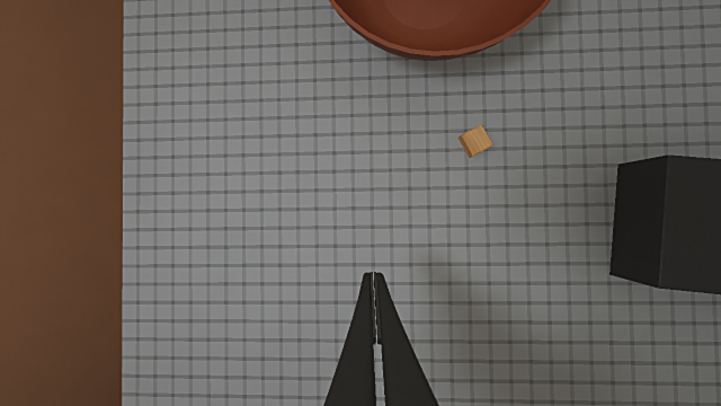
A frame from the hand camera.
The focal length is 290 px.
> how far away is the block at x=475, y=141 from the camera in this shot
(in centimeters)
I'd say 23.5cm.
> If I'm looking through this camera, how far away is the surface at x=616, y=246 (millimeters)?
Roughly 233mm from the viewpoint.
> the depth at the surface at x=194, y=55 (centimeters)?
26.1cm, roughly.
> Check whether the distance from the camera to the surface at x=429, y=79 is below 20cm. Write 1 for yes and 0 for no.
0
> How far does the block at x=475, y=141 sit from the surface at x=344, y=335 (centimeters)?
19.3cm
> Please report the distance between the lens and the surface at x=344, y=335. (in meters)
Depth: 0.248m.
